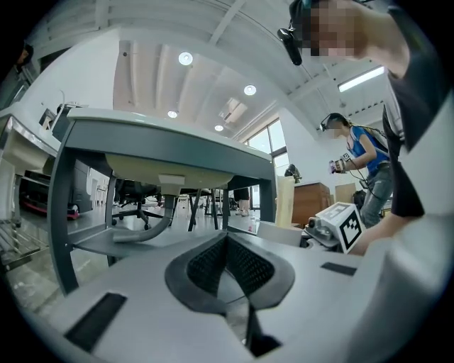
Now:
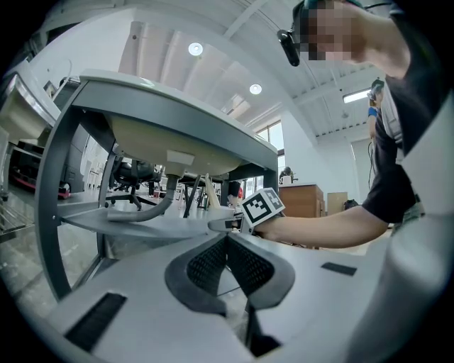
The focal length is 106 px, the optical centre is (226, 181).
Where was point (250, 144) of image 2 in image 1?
[241, 158]
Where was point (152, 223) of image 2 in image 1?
[155, 241]
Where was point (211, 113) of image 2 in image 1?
[193, 134]
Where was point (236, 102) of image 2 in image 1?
[232, 106]
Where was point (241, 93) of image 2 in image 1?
[236, 96]
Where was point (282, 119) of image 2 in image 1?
[280, 116]
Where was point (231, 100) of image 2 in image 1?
[227, 104]
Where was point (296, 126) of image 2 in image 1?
[295, 122]
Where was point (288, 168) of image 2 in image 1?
[292, 165]
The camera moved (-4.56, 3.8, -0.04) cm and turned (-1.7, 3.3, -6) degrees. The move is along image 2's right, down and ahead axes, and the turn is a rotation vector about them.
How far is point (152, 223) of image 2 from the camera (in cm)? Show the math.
Match in image 1: (155, 241)
Lens distortion: too large to triangulate
Depth ≈ 32.4 cm
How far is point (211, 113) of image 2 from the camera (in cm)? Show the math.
Match in image 1: (193, 134)
Lens distortion: too large to triangulate
Depth ≈ 24.4 cm
